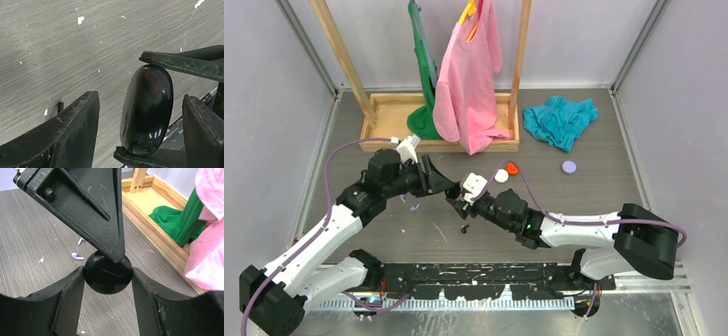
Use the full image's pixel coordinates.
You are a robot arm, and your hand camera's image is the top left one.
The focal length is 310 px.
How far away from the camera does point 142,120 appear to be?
0.146 m

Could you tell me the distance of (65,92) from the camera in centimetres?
33.8

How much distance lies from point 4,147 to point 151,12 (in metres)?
0.357

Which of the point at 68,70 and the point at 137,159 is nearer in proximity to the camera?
the point at 137,159

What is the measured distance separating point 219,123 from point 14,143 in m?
0.064

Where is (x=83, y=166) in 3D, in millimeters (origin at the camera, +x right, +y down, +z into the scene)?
(-10, 30, 116)

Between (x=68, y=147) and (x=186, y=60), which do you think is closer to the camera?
(x=68, y=147)

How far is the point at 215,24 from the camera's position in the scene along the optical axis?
0.520 m

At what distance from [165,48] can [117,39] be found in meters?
0.093

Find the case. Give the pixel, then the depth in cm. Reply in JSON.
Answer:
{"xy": [146, 109], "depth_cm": 14.5}

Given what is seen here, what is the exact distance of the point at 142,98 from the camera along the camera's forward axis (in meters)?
0.146

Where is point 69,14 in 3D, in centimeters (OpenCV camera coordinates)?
(-4.5, -7.6, 33.4)

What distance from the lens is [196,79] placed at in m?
0.490

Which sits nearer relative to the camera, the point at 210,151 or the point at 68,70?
the point at 210,151

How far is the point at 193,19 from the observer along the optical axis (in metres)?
0.476

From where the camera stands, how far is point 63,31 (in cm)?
33.1

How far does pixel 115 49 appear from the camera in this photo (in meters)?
0.379

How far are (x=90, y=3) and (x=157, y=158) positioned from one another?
0.755ft
